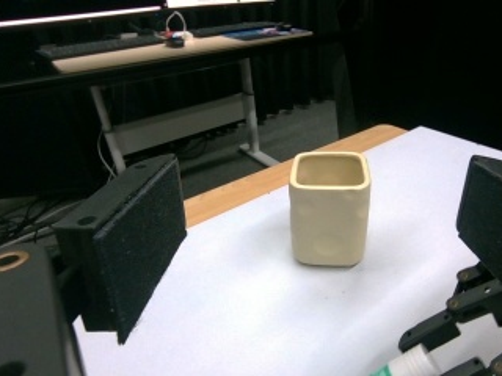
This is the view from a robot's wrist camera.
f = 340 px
Input: How broad is the cup at (319, 226) (centimetres)?
Output: 7.7 centimetres
Input: Along the viewing direction, how far away is the keyboard at (57, 52) (centimetres)?
Output: 120.7 centimetres
Input: Longest side of the cup at (319, 226) — how long (centimetres)?
Output: 12.7 centimetres
Input: Can you measure the keyboard at (57, 52) to the cup at (319, 226) (centimetres)?
Output: 133.8 centimetres
